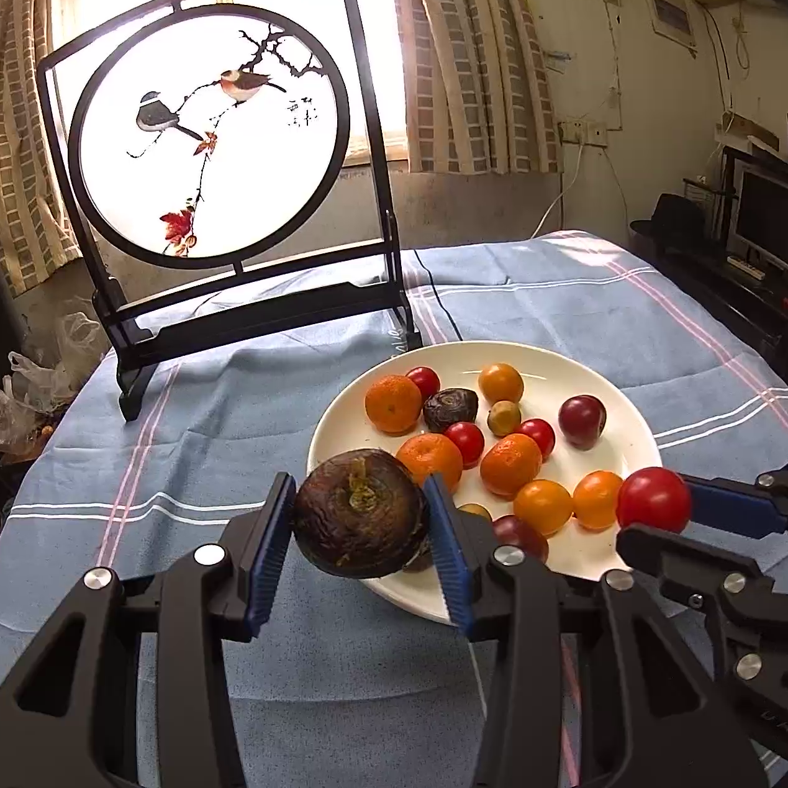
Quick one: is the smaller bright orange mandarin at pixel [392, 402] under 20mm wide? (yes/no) No.
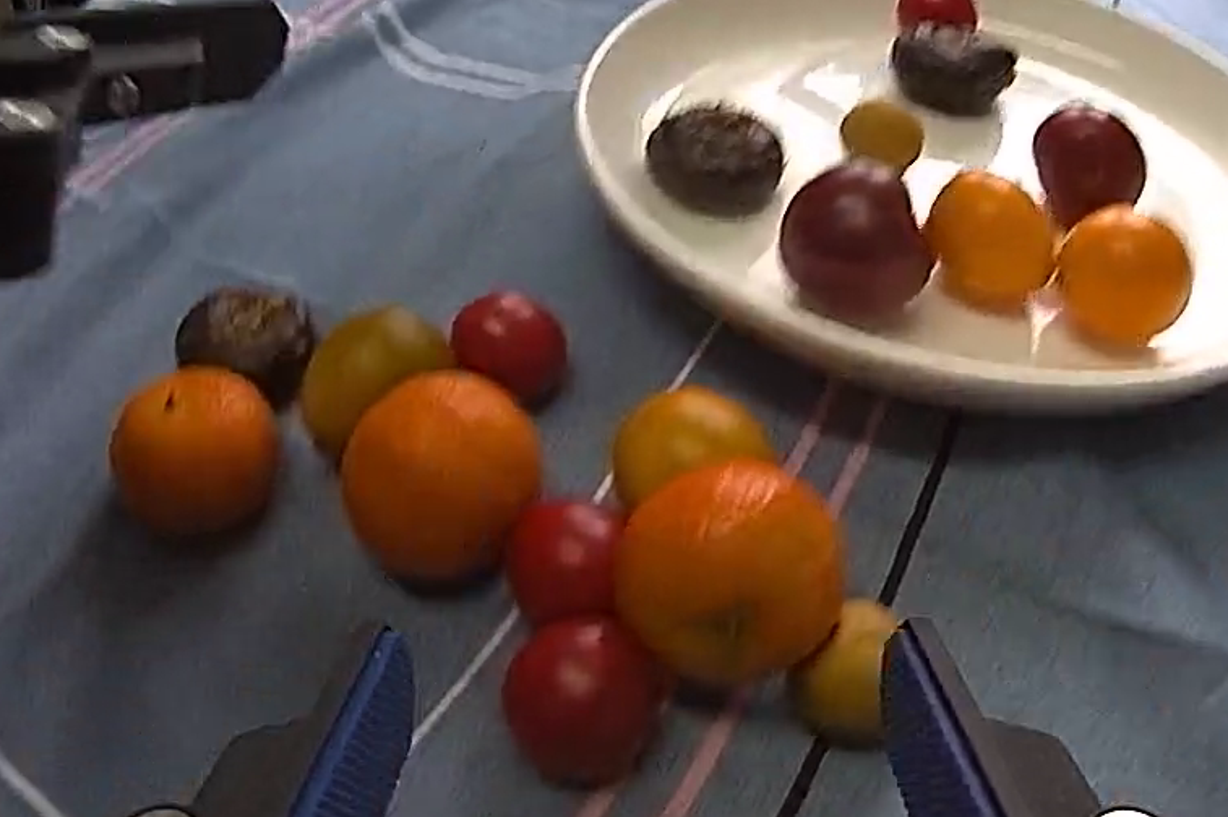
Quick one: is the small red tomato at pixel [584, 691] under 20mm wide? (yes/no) No.
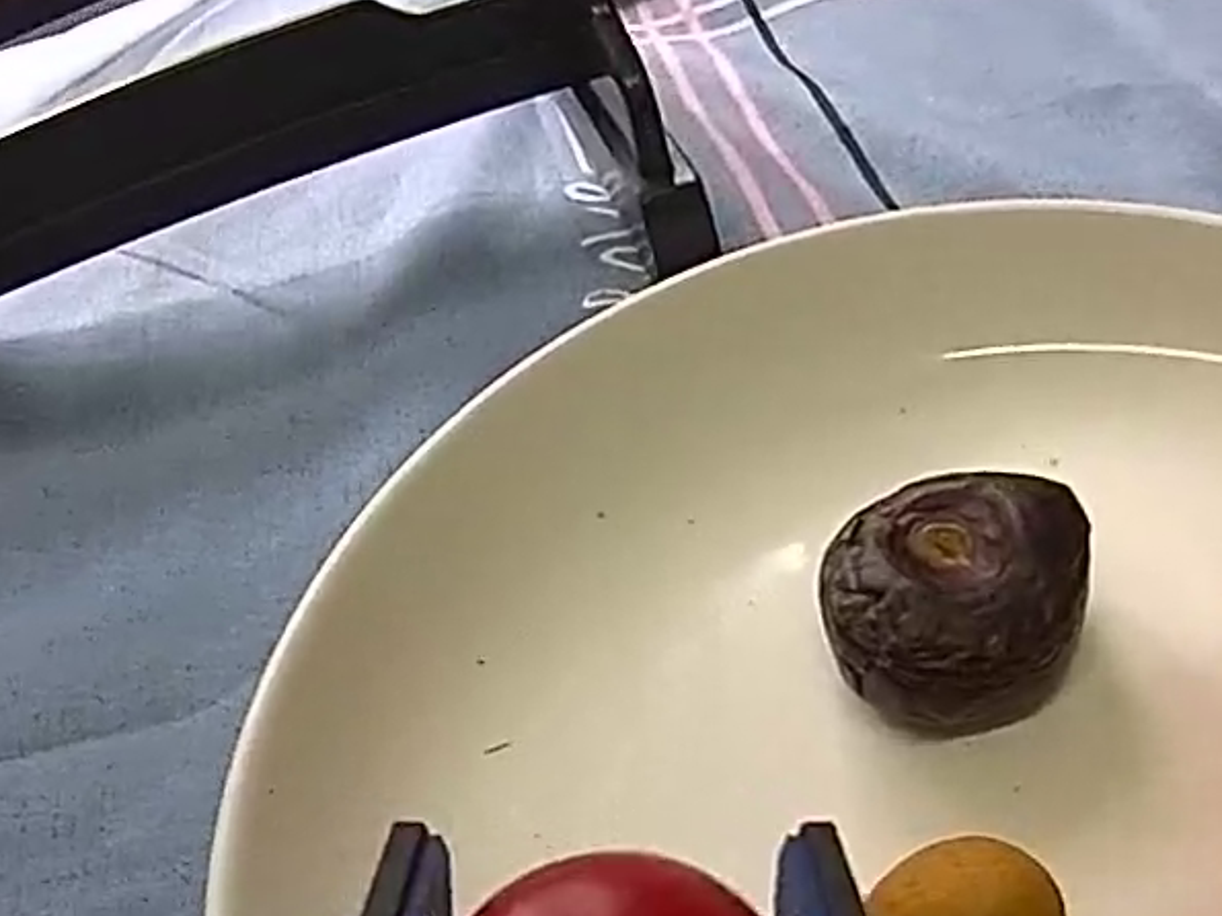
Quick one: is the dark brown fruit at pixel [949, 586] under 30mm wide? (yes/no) No.
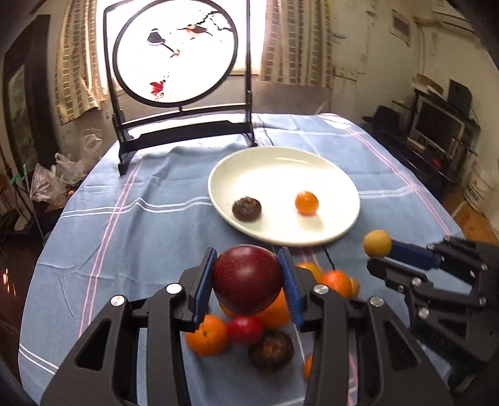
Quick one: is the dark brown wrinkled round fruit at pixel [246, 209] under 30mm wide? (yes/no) No.
